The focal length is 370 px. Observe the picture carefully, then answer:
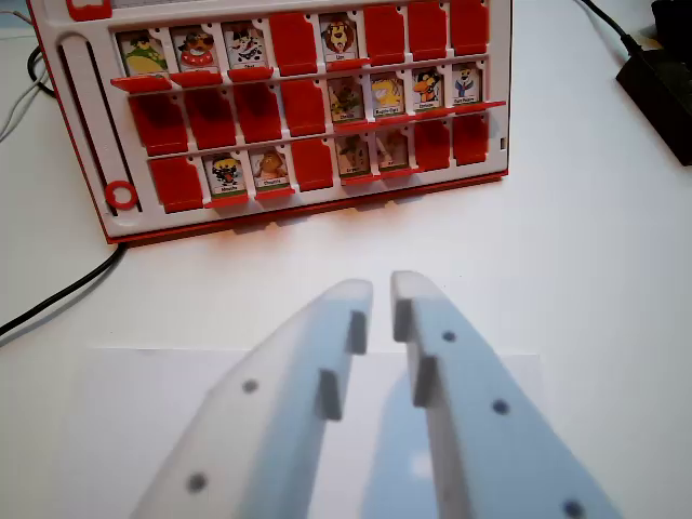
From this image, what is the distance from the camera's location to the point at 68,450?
208 mm

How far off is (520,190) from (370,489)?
0.24 m

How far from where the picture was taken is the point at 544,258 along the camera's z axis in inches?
11.05

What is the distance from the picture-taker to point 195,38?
238mm

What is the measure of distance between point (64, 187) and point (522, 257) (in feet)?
1.17

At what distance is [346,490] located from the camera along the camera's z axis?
8.06 inches

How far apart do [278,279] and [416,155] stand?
0.462 ft

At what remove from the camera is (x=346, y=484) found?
0.21 meters

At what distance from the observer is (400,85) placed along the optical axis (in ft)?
0.90

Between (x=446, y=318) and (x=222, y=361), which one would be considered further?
(x=222, y=361)

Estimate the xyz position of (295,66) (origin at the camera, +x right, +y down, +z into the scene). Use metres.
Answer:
(-0.036, -0.121, 0.249)

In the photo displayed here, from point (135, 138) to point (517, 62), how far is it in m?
0.36

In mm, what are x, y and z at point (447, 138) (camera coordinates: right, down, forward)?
(75, -85, 288)

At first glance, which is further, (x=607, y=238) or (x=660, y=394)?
(x=607, y=238)

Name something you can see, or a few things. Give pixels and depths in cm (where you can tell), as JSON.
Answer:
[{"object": "red-and-white flap board", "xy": [276, 108], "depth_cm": 25.6}, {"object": "dark box", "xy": [662, 70], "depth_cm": 34.2}, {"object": "black cable", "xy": [64, 292]}, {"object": "white table", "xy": [606, 238], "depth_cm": 29.1}]

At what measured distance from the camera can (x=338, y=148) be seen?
28.0cm

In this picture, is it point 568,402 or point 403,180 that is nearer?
point 568,402

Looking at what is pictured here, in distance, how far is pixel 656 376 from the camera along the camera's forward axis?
0.791 ft
